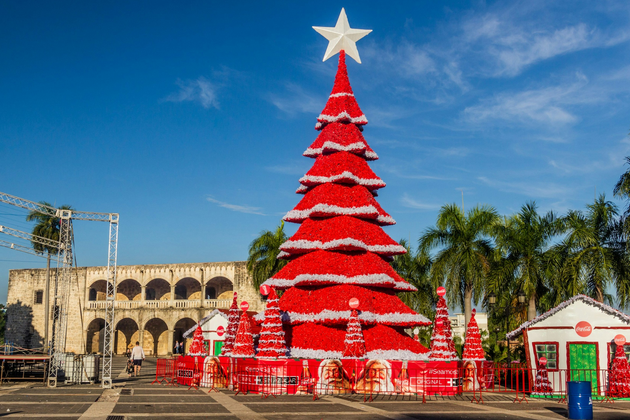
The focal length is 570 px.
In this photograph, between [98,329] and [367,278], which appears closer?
[367,278]

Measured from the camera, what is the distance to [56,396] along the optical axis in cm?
1439

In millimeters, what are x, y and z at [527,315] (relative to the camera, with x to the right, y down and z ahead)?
(9681, 4808, 25952)

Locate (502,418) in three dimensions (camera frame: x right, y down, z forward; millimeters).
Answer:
(3847, 4280, 11683)

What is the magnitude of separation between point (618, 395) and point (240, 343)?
35.7 feet

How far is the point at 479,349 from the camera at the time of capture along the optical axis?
17.9m

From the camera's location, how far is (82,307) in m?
41.6

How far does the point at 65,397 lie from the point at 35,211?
10197mm

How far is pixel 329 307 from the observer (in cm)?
1867

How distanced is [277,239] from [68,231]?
10.1m

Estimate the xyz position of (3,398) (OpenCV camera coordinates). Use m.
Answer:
(-7.54, 4.57, 13.80)

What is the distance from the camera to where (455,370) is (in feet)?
54.7

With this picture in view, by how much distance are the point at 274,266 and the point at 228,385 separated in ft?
32.9

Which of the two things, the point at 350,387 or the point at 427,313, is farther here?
the point at 427,313

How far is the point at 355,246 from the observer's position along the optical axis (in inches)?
762

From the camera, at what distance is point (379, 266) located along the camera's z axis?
19.8 m

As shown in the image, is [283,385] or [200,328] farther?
[200,328]

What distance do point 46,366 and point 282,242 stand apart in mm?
12227

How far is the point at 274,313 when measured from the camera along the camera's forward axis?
56.3ft

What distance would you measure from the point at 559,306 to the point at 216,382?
10.5m

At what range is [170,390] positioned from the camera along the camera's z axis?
16.8m

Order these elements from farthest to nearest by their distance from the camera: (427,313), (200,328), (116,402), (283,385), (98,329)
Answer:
(98,329) → (427,313) → (200,328) → (283,385) → (116,402)

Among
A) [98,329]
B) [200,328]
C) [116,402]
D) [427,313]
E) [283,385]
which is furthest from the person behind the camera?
[98,329]
